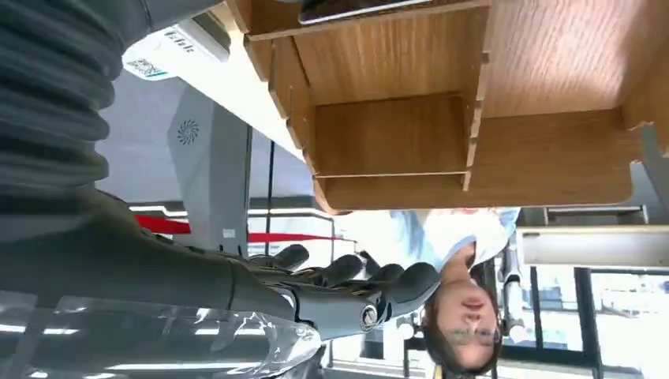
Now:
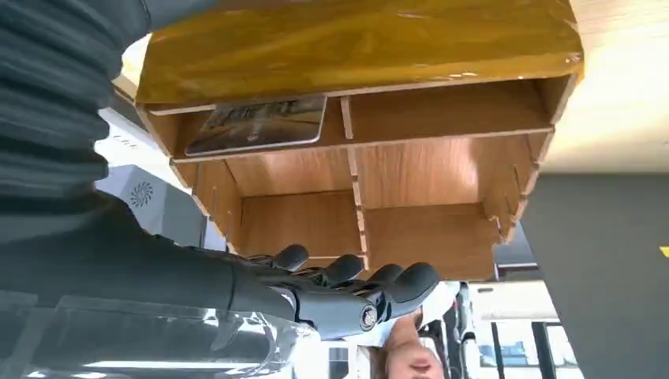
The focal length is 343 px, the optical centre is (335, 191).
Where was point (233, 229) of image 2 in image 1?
[309, 142]
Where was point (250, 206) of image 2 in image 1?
[326, 117]
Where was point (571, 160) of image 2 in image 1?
out of view
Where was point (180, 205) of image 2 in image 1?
[224, 143]
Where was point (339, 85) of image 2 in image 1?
out of view
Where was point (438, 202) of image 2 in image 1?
[558, 110]
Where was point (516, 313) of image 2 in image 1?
[564, 259]
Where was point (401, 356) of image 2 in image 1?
[450, 294]
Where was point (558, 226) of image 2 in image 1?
out of view
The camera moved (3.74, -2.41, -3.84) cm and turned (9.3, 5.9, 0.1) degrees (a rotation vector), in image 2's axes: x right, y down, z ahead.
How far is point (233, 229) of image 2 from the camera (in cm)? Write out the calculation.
Same point in image 1: (309, 142)
Lens distortion: small
With the camera's turn undone = (309, 142) rotated by (-9.3, -5.9, -0.1) degrees = (273, 198)
Parallax in x = 273 - 233 = 40 px
Pixels from centre = 273 - 335 = -62 px
Depth = (focal length * move right - pixels from centre * move ahead) / parallax = (343 * 3.74 - (-62) * (-3.84)) / 40 = (1282.82 - 238.08) / 40 = 1044.74 / 40 = 26.1 cm
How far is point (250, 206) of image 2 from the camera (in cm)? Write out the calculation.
Same point in image 1: (326, 117)
Lens distortion: small
With the camera's turn undone = (326, 117) rotated by (-9.3, -5.9, -0.1) degrees = (291, 174)
Parallax in x = 291 - 250 = 41 px
Pixels from centre = 291 - 335 = -44 px
Depth = (focal length * move right - pixels from centre * move ahead) / parallax = (343 * 3.74 - (-44) * (-3.84)) / 41 = (1282.82 - 168.96) / 41 = 1113.86 / 41 = 27.2 cm
